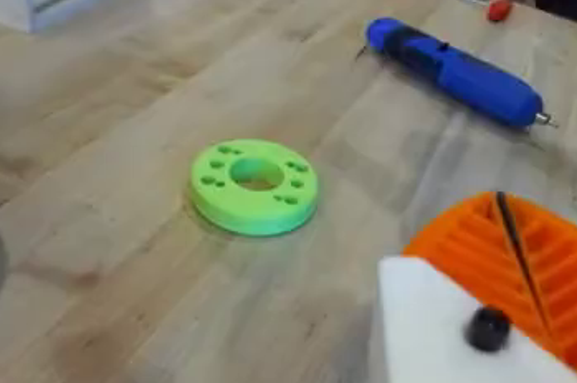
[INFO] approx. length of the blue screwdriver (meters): 0.218
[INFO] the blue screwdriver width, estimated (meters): 0.045
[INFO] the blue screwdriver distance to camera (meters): 0.590
